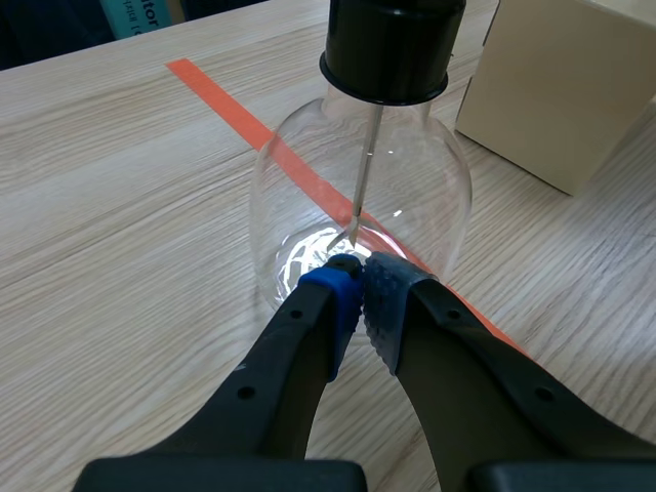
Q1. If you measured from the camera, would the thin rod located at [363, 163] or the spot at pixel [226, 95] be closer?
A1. thin rod located at [363, 163]

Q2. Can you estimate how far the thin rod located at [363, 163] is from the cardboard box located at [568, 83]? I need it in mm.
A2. 170

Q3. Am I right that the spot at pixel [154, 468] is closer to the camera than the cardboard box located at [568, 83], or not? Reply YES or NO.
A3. YES

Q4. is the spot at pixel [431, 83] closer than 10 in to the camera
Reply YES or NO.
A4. YES

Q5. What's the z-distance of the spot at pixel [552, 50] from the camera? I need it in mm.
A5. 220

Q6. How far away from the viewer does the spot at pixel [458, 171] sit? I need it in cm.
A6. 14.9

